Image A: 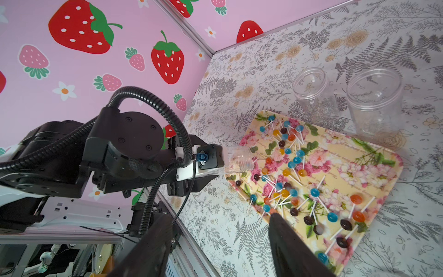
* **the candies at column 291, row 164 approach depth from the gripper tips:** 21.1 cm
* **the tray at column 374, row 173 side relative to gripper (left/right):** Right
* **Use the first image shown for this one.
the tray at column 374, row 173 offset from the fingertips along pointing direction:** 13.8 cm
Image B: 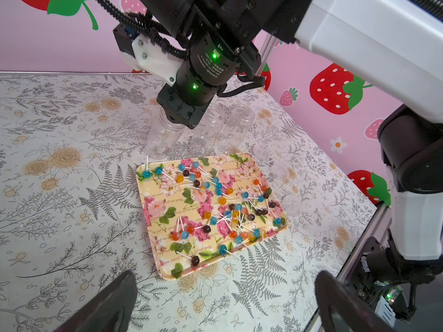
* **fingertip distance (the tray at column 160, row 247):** 24.9 cm
